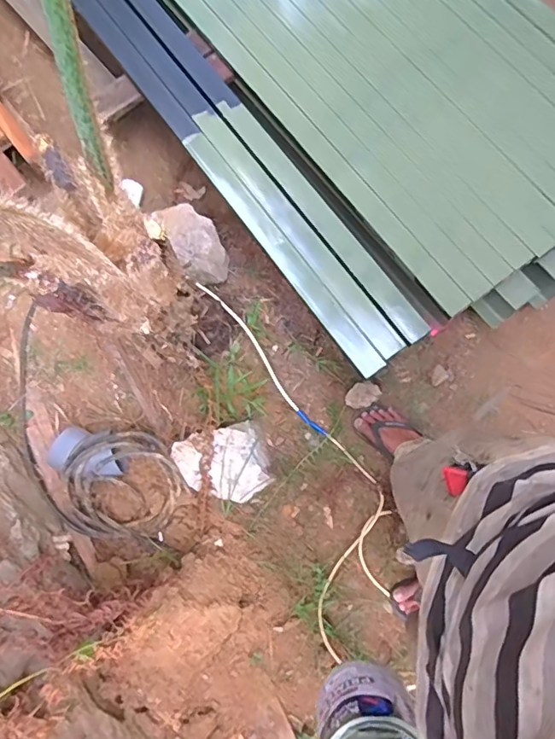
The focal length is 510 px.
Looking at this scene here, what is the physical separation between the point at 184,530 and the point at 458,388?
80.4 centimetres

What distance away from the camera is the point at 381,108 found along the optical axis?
1.228 metres

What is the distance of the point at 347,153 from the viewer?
120.4 centimetres

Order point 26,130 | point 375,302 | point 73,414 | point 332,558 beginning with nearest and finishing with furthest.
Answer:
point 375,302
point 332,558
point 73,414
point 26,130

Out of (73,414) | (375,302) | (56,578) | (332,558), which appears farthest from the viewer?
(73,414)

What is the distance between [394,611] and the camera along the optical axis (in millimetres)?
1219

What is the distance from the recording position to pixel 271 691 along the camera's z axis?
1.148 metres

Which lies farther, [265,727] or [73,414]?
[73,414]

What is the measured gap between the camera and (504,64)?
122.5cm

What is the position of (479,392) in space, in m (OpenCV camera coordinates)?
(0.545, 0.063, 1.364)

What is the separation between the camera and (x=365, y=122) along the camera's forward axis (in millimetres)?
1224

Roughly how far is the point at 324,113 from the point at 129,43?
1.878ft

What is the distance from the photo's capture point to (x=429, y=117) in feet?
3.953

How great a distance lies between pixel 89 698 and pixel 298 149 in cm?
129.5

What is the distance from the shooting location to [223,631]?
1.112 meters

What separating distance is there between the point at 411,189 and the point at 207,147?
0.514 m

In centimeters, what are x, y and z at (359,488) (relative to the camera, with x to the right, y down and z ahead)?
(21.0, 30.4, 129.0)

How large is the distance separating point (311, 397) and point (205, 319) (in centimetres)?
35.6

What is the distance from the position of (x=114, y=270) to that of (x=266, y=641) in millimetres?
916

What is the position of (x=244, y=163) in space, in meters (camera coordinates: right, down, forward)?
(-0.080, -0.503, 1.232)

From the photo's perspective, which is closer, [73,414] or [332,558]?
[332,558]

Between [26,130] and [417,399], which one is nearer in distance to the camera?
[417,399]

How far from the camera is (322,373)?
136.9 cm
